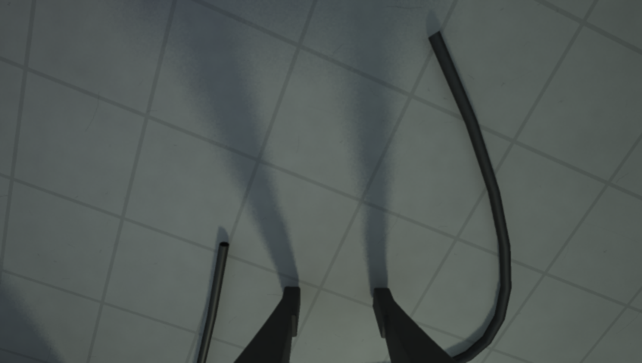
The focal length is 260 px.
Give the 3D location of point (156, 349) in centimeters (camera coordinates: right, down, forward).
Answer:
(-9.9, 10.1, 15.7)

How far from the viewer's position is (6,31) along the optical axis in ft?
0.38

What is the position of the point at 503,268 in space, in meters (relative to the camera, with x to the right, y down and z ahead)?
(0.097, 0.046, 0.139)

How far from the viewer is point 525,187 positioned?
0.13 metres

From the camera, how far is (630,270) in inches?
5.68

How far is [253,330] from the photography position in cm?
15.4

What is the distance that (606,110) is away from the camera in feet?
0.41

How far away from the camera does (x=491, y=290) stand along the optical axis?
5.80 inches

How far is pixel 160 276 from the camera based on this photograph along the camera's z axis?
145 millimetres

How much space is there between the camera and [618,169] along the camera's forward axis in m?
0.13

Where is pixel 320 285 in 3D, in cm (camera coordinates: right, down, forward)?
(0.0, 5.8, 14.7)

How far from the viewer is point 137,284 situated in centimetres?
14.6
